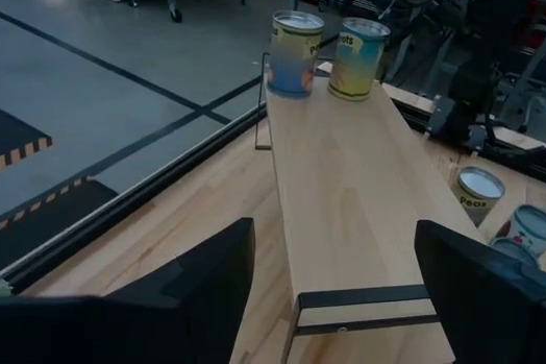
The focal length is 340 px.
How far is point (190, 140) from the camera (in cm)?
191.0
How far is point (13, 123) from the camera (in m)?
1.742
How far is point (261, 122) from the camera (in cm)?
67.9
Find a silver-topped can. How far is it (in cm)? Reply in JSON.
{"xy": [479, 190], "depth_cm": 47.2}
